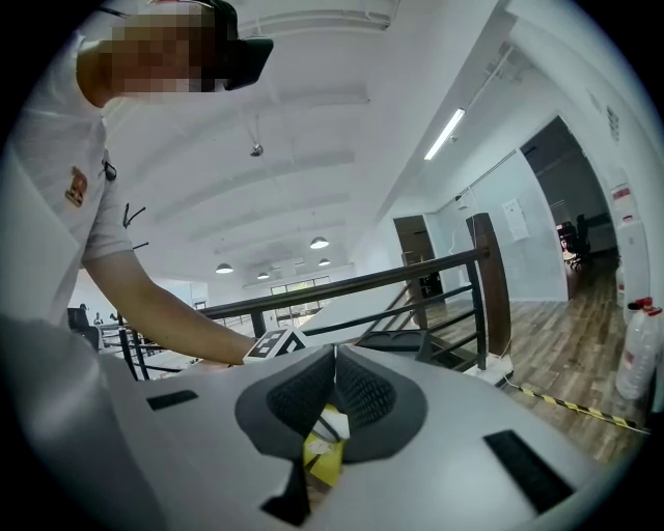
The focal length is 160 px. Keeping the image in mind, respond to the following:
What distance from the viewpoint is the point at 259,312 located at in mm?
852

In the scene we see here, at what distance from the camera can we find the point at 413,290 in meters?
2.543

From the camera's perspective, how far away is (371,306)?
8.481 feet

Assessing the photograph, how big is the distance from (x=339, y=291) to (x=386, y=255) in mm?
3354

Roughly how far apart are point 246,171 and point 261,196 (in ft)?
3.048

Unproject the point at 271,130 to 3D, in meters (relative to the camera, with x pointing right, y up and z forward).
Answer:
(-1.168, 2.555, 2.270)

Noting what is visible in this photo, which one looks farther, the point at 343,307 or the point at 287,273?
the point at 287,273

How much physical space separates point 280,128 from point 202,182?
2.315 m

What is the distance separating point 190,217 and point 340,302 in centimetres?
503.0

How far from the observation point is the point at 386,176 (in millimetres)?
2352

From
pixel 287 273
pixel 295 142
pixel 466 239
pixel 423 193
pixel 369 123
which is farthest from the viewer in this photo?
pixel 287 273

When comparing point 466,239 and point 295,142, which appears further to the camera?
point 466,239

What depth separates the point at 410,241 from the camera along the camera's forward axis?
502.1cm

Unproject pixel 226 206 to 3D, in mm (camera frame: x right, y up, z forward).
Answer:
(-3101, 1731, 3871)

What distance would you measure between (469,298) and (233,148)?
6.538 meters

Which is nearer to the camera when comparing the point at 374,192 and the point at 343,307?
the point at 343,307

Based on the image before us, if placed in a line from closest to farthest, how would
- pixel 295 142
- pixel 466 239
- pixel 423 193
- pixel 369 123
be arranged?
pixel 369 123 < pixel 295 142 < pixel 466 239 < pixel 423 193

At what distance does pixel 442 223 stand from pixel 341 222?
12.177ft

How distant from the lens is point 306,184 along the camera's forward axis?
402.1cm

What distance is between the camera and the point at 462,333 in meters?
2.003

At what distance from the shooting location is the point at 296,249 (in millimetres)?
6987

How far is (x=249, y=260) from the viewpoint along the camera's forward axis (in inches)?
266.49

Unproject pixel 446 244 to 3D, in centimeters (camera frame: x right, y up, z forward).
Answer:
(326.1, 64.6, 394.3)
